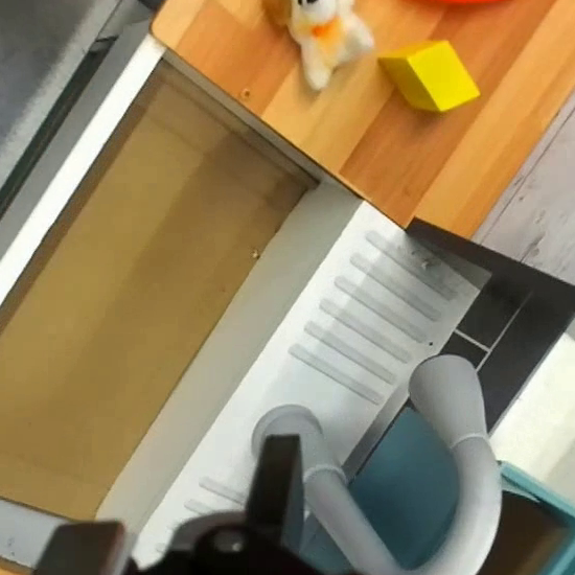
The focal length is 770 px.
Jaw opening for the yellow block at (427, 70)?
Around 40mm
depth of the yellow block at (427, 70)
Around 446mm
